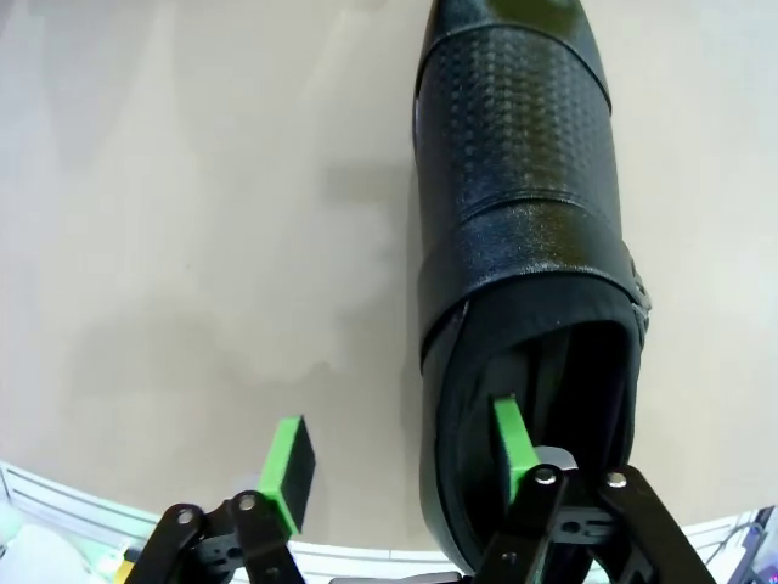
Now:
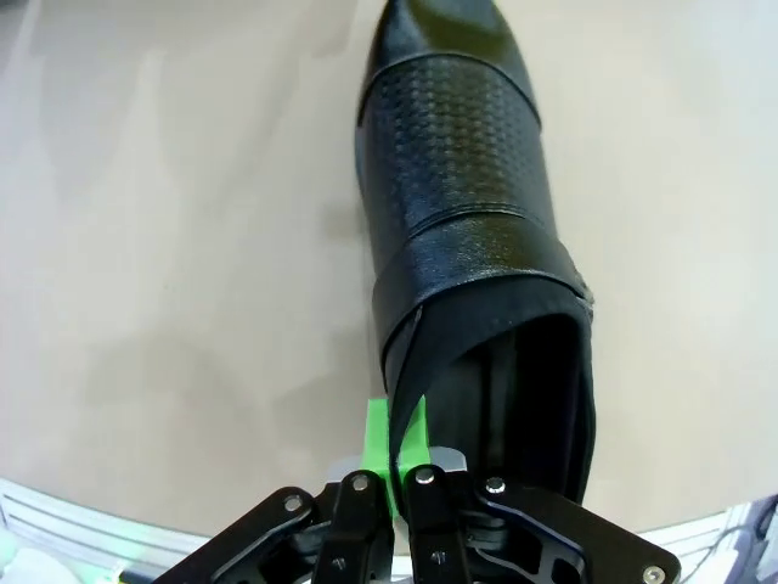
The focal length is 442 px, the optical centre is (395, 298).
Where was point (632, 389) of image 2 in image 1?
[677, 394]
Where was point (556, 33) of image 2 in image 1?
[625, 5]
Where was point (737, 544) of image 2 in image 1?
[745, 541]
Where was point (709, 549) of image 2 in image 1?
[719, 544]
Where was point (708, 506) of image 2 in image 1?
[731, 511]
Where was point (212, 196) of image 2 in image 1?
[235, 165]
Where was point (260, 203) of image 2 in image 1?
[292, 175]
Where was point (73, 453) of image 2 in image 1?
[78, 443]
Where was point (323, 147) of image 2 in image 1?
[367, 114]
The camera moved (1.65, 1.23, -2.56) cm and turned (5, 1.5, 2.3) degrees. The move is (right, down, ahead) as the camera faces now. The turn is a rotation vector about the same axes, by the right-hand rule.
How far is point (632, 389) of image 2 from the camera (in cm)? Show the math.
Same point in image 1: (677, 394)
Lens distortion: too large to triangulate
Estimated depth ≈ 24.9 cm
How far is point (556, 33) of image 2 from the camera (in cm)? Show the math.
Same point in image 1: (625, 5)
Lens distortion: too large to triangulate
Estimated depth ≈ 21.7 cm
